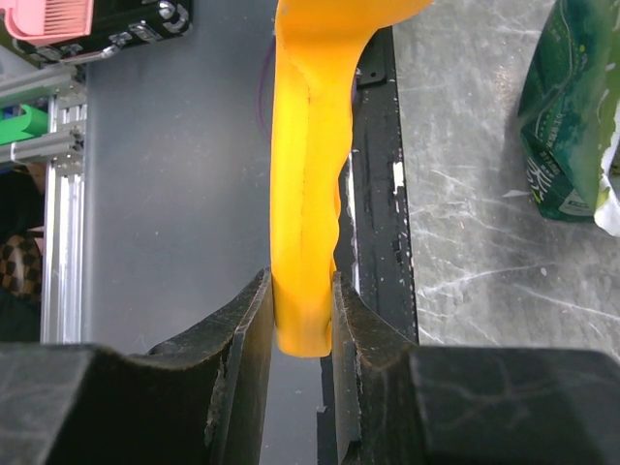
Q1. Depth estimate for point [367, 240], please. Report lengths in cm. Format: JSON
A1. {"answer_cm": 45.7}

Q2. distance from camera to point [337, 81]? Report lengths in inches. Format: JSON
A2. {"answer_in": 4.4}

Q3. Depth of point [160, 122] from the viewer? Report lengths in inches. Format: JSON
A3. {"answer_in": 22.5}

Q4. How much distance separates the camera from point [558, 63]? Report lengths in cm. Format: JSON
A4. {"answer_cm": 31.7}

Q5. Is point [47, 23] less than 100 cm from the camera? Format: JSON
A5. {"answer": true}

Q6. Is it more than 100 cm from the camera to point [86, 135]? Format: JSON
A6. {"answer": false}

